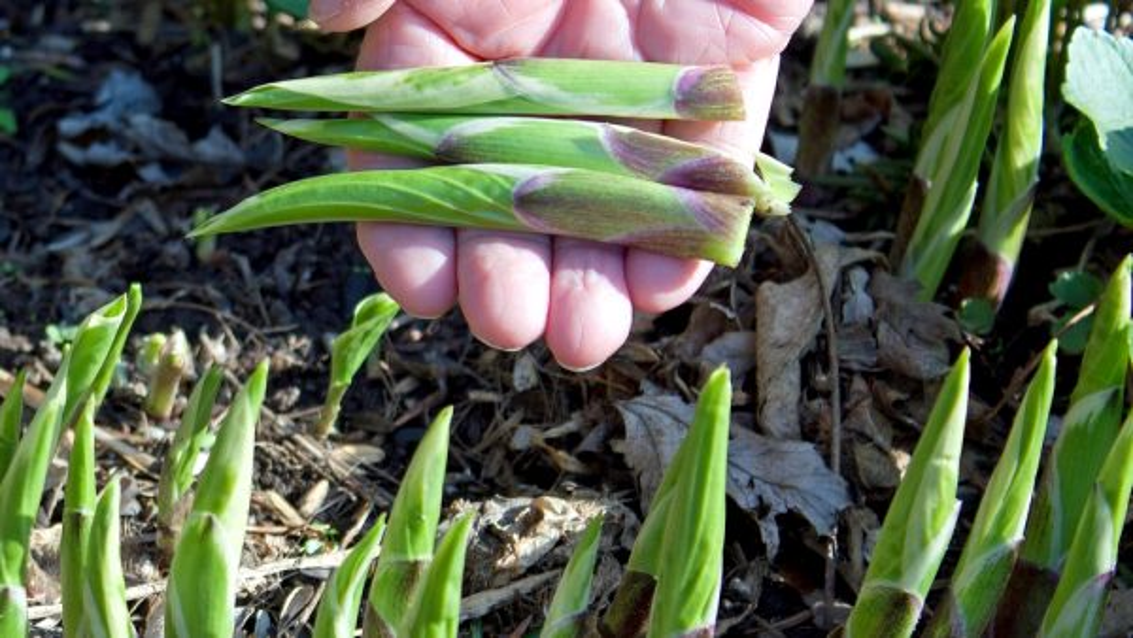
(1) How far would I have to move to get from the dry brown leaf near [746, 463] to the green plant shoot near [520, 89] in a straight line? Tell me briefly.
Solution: Roughly 4.1 in.
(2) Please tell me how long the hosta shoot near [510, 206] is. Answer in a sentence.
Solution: I'd put the hosta shoot near [510, 206] at 4.8 in.
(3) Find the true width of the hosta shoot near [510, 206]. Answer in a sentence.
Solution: That'd be about 0.6 in.
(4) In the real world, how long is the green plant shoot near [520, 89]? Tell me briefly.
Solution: 4.7 in.
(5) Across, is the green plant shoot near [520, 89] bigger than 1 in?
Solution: no
